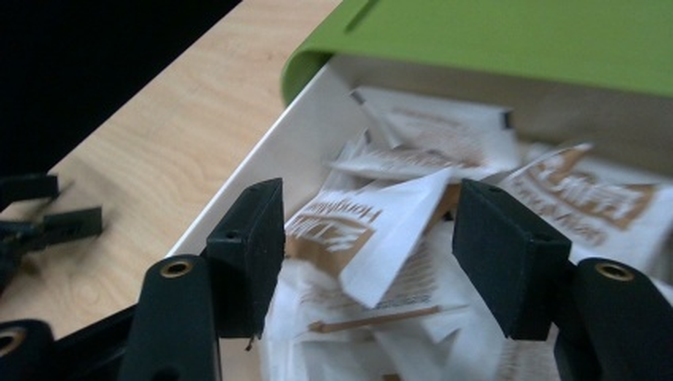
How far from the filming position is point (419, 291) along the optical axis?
0.344 feet

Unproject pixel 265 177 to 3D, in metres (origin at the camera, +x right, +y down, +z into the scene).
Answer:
(-0.026, -0.005, 0.130)

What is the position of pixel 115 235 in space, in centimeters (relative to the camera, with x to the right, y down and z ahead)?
(-18.2, 3.8, 28.3)

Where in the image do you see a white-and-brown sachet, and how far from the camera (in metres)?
[373,227], 0.108 metres

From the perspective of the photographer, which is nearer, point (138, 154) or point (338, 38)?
point (338, 38)

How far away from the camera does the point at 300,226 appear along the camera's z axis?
0.375 ft

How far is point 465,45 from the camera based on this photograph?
10.9cm

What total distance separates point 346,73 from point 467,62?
56 mm

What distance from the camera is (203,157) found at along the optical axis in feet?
1.02

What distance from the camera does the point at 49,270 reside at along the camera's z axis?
28.0 cm

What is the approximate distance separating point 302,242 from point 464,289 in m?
0.05

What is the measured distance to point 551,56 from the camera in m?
0.09

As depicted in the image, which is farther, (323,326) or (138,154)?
(138,154)

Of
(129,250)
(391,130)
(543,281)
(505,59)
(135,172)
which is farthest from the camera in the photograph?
(135,172)

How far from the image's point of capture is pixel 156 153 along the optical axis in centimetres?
33.4

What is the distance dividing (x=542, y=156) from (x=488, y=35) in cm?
4.6

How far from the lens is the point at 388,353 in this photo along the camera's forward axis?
4.16 inches

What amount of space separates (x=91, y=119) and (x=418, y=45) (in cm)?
71.8
